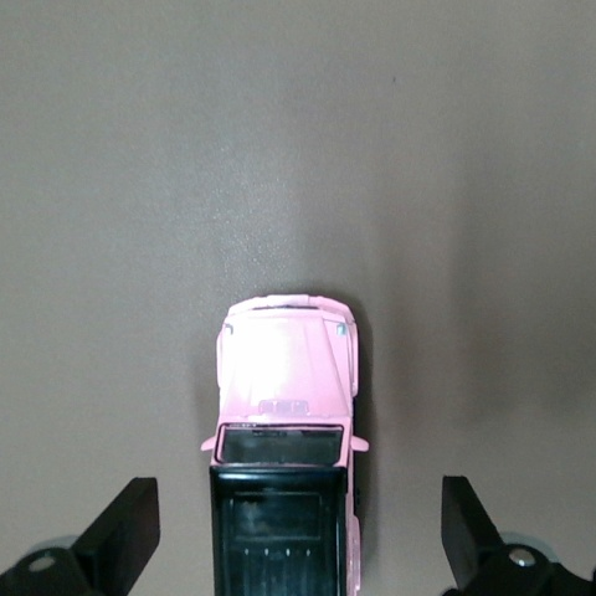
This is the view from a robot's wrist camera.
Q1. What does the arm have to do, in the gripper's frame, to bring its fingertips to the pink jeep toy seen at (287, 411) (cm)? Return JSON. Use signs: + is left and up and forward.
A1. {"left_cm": 0.5, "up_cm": 2.5, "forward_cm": 0.3}

